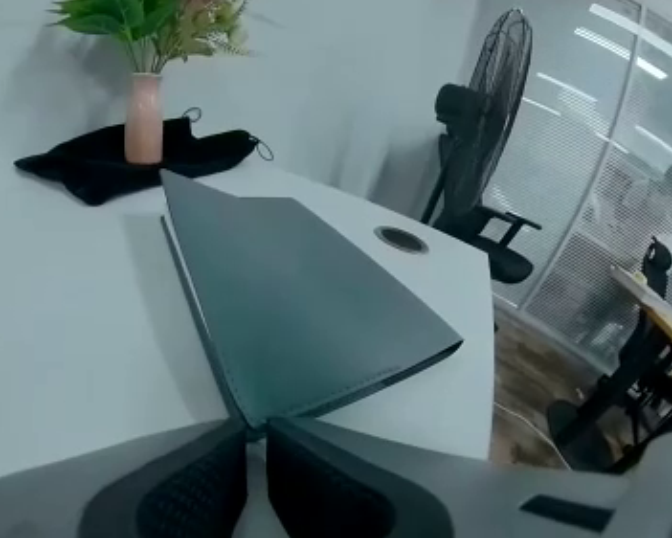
The distance between the lens and the spot at (491, 228) is two hundred three centimetres.
The spot at (16, 117) and the spot at (391, 343) differ in depth, and the closer of them is the spot at (391, 343).
As far as I can tell, the spot at (196, 326) is fourteen centimetres from the camera.
The spot at (90, 90) lies at roughly thirty-one centimetres from the camera.
As far as I can tell, the spot at (316, 87) is ninety centimetres from the camera.
In the real scene, the spot at (316, 87) and the spot at (90, 90) are separated by seventy-four centimetres, point to point.
